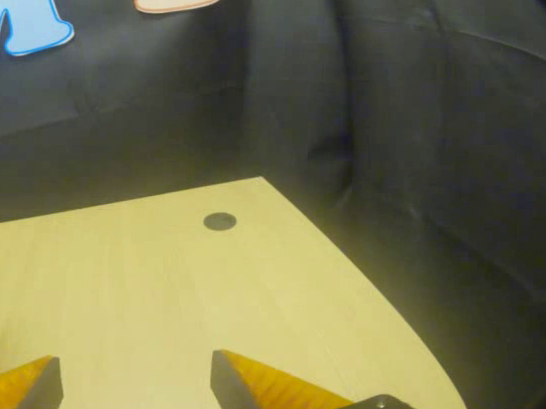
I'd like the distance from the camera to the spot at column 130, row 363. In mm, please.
The spot at column 130, row 363 sits about 272 mm away.
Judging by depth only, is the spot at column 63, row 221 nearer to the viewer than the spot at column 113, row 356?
nope
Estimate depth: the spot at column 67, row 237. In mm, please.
Maybe 465 mm.
